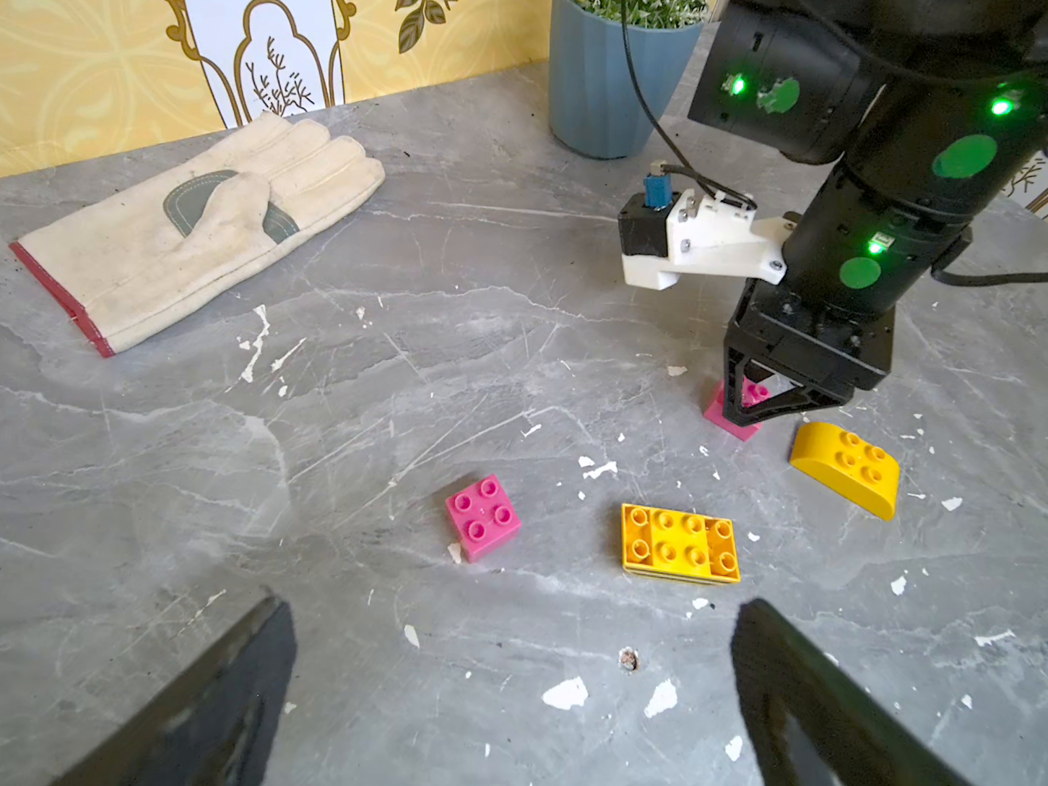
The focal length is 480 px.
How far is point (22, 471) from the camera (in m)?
0.27
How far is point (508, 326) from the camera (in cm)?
35.9
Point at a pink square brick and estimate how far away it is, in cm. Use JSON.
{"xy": [481, 516], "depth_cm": 26.1}
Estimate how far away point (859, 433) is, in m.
0.34
